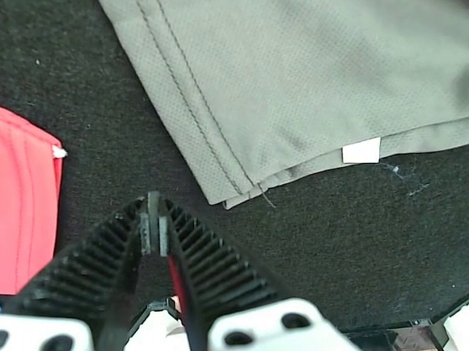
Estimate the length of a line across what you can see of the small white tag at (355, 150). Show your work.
Actual size ≈ 1.6 cm
Edge pixels: (342, 151), (379, 149)
Size in pixels = √((379 − 342)² + (151 − 149)²) = 37 px
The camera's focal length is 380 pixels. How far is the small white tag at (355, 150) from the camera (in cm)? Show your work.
Distance = focal length × actual size ÷ size in pixels = 380 × 1.6 ÷ 37 = 16.4 cm
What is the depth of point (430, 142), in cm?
16.7
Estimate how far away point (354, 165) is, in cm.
17.5
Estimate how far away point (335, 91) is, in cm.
15.1
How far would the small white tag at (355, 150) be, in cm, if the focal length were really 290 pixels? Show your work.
Distance = focal length × actual size ÷ size in pixels = 290 × 1.6 ÷ 37 = 12.5 cm
